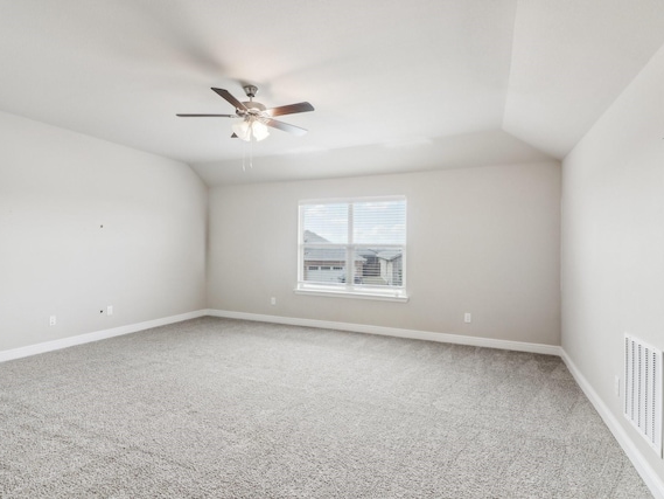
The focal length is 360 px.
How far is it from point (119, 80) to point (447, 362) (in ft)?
13.5

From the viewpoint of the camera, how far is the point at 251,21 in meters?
2.13

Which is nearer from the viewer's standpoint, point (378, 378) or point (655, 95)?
point (655, 95)

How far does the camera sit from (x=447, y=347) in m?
4.53

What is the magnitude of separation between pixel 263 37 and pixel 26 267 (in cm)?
378

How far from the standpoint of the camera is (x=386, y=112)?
3517 mm

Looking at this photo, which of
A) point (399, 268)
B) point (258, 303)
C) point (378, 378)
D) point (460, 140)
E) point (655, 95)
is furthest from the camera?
point (258, 303)

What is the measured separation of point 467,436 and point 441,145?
3195mm

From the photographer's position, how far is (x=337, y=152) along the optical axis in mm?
4879

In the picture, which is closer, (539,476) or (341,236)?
(539,476)

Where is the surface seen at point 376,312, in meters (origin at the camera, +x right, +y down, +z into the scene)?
(0.65, 0.92, 5.23)

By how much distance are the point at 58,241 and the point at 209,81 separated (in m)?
2.98

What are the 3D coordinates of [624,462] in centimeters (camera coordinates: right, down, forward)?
(174, 126, 211)

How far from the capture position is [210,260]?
6.50m

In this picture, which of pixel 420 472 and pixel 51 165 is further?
pixel 51 165

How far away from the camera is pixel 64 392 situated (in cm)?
310

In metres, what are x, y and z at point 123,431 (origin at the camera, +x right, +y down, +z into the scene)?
(-1.40, 1.22, 2.45)

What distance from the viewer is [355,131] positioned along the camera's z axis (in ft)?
13.4

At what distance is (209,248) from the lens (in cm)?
651

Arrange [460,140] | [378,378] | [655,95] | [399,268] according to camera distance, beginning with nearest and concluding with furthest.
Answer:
[655,95]
[378,378]
[460,140]
[399,268]

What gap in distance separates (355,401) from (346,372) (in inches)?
27.5

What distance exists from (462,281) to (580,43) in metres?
3.16

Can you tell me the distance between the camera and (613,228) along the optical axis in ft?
8.22
